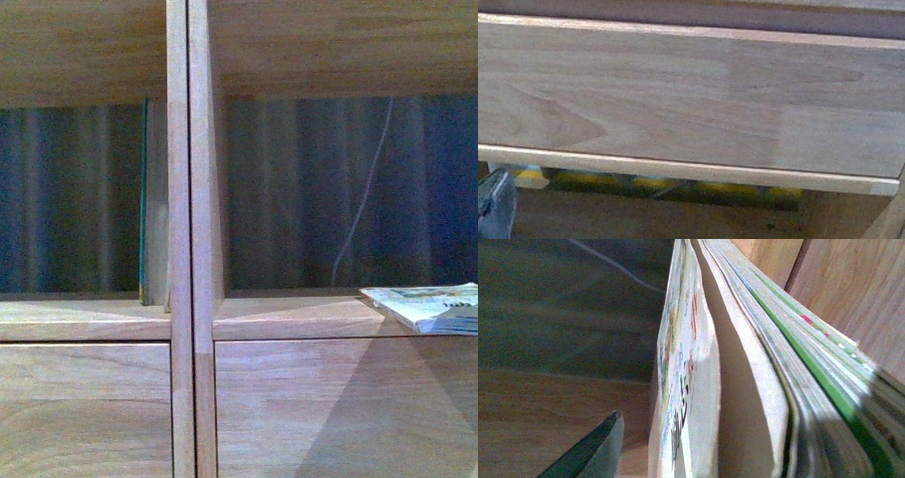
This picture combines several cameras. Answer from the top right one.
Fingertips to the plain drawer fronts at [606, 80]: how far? 32.5 cm.
